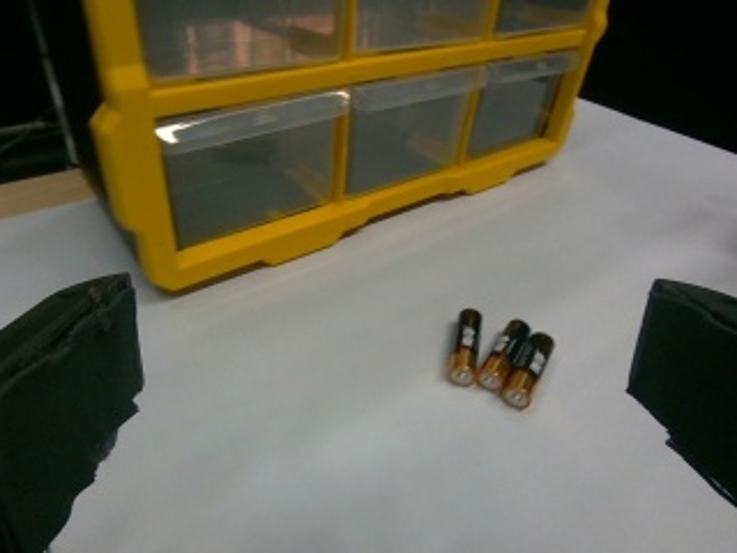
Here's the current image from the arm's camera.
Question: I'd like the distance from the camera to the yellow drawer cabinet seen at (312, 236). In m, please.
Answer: 0.332

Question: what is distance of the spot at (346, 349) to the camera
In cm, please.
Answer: 27.7

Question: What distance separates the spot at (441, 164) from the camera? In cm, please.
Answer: 39.9

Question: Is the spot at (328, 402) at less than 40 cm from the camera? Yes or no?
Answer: yes

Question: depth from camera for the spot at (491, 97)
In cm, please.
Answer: 39.7

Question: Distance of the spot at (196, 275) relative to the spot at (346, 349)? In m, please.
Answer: 0.098

